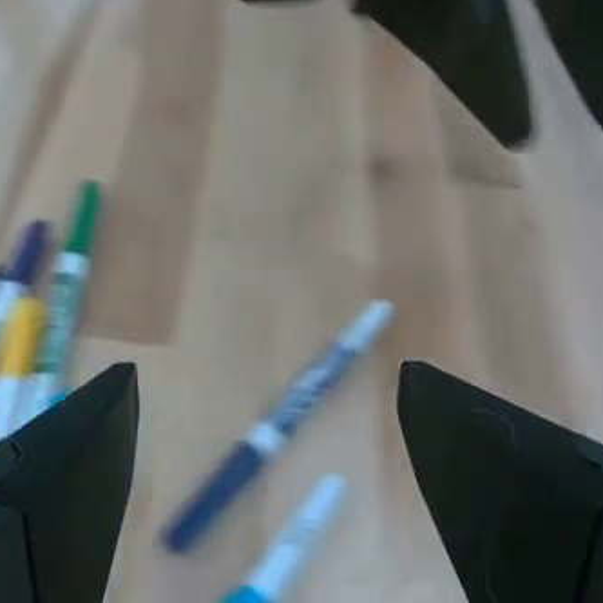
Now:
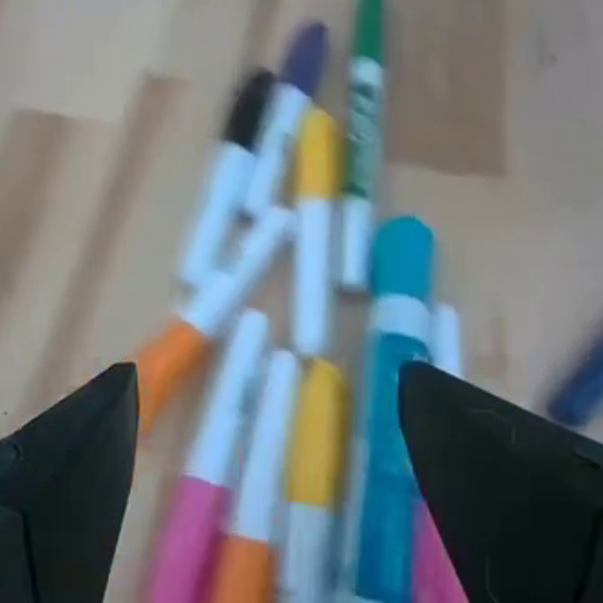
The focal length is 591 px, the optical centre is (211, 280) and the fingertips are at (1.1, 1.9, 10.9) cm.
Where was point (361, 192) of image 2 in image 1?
[48, 367]
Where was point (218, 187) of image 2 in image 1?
out of view
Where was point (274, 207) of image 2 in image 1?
out of view
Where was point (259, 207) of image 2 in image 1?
out of view
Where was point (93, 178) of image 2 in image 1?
out of view
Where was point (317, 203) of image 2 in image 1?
[10, 379]
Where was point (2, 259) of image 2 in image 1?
out of view
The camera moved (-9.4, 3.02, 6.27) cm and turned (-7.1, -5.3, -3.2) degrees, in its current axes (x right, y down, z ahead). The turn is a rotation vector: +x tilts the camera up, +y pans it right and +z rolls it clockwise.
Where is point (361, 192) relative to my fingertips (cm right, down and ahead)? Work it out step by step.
In image 1: (48, 367)
Lens distortion: small
Corrected for the turn = (48, 367) rotated by (7.1, 5.3, 3.2) degrees = (104, 285)
Shift in x = 104 - 361 = -257 px
Pixels from centre = 104 - 211 = -107 px
Depth = (focal length × move right - pixels from centre × move ahead) / shift = (591 × (-9.4) - (-107) × 6.27) / (-257) = (-5555.4 - (-670.89)) / (-257) = -4884.51 / (-257) = 19.0 cm
Right of the camera = (x - centre x) × depth / focal length = (361 - 211) × 19.0 / 591 = 4.8 cm
Down from the camera = (y - centre y) × depth / focal length = (192 - 280) × 19.0 / 591 = -2.8 cm
From the fingertips = (right, down, depth) - fingertips = (4.8, -2.8, 19.0) - (1.1, 1.9, 10.9) = (3.7, -4.7, 8.1) cm
Is that point where the fingertips would close? no
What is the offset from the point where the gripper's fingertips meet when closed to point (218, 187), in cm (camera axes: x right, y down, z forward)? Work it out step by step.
In image 1: out of view, so can't triangulate
Depth by eye ≈ 19.0 cm
Right of the camera = (x - centre x) × depth / focal length = (218 - 211) × 19.0 / 591 = 0.2 cm
Down from the camera = (y - centre y) × depth / focal length = (187 - 280) × 19.0 / 591 = -3.0 cm
From the fingertips = (right, down, depth) - fingertips = (0.2, -3.0, 19.0) - (1.1, 1.9, 10.9) = (-0.9, -4.9, 8.1) cm
Is that point where the fingertips would close? no
